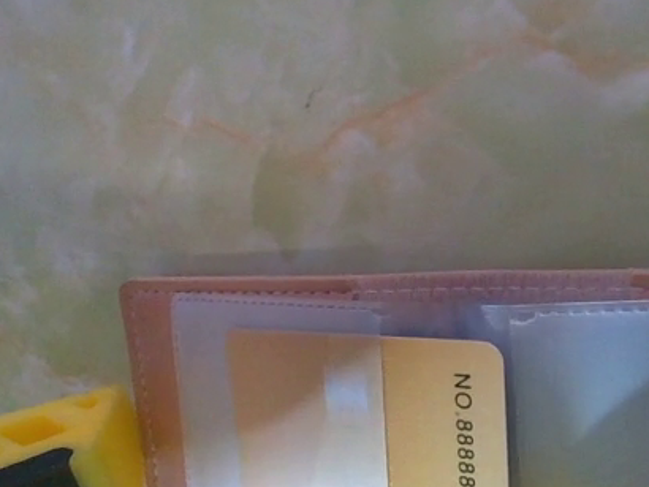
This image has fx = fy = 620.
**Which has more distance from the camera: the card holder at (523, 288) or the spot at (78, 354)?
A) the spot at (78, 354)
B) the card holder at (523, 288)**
A)

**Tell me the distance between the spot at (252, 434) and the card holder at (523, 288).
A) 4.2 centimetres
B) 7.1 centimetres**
B)

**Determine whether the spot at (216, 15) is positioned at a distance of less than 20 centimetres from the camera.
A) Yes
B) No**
A)

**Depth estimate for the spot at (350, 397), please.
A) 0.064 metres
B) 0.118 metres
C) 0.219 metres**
B)

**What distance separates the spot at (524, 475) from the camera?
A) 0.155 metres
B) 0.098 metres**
B)

